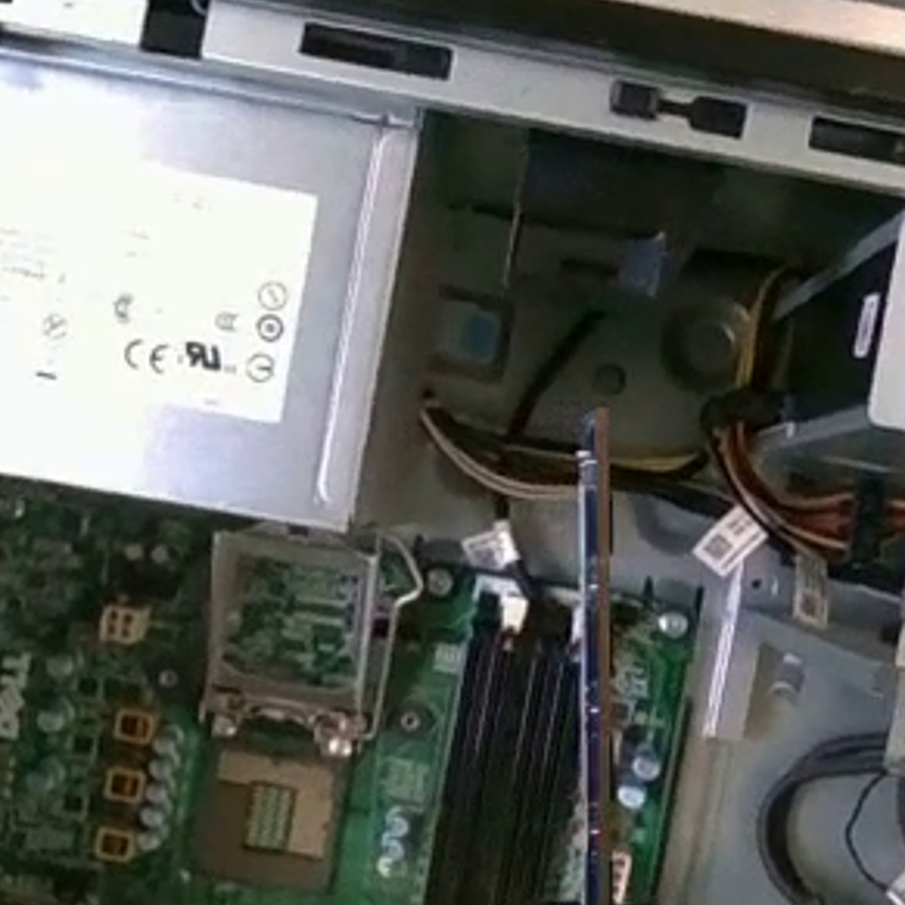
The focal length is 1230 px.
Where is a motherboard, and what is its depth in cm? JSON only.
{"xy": [104, 772], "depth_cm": 37.5}
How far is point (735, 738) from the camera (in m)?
0.383
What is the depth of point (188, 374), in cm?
22.9
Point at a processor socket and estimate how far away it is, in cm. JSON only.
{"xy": [284, 707], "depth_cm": 37.0}
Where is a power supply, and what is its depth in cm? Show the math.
Position in the image: (13, 272)
Endpoints: (8, 474), (80, 76)
Size in the image = √((80 − 8)² + (474 − 76)²) = 404 px
Real size ≈ 7.5 cm
Distance from the camera = focal length × real size ÷ size in the image = 1230 × 7.5 ÷ 404 = 22.8 cm
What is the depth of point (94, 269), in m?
0.228
